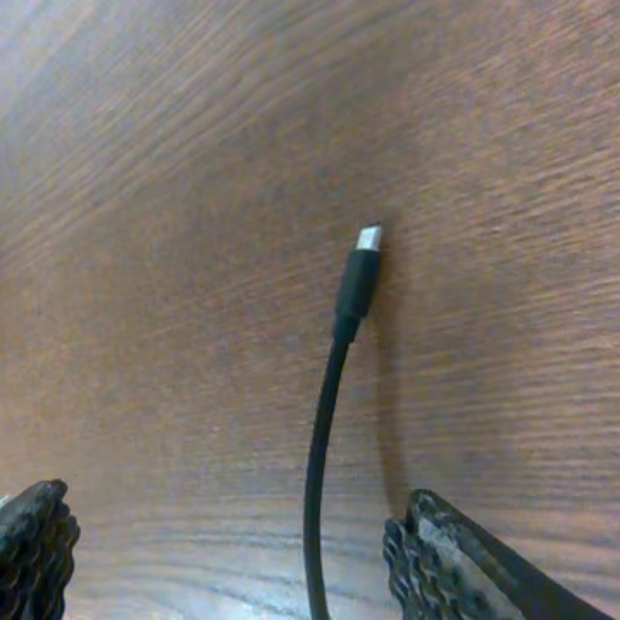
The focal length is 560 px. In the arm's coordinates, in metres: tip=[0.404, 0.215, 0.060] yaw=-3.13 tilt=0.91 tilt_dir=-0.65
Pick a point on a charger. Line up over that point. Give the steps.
Charger: at (329, 414)
Going straight down, the gripper lands at: (429, 459)
Gap right in the picture ≈ -0.026 m
Gap up in the picture ≈ 0.010 m
Picture right, in the arm's axes = (cos(yaw), sin(yaw)) = (cos(-3.13), sin(-3.13)) = (-1.000, -0.012)
Picture up, in the arm's axes = (-sin(yaw), cos(yaw)) = (0.012, -1.000)
Move = gap right × picture right + gap up × picture up = -0.026 × (-1.000, -0.012) + 0.010 × (0.012, -1.000) = (0.026, -0.010) m
Goal = tip + move = (0.404, 0.215) + (0.026, -0.010) = (0.430, 0.205) m
Length of the move = √(0.026² + (-0.010)²) = 0.028 m
Lined up before moving (within 0.02 m)? 0.028 ≥ 0.02, so no
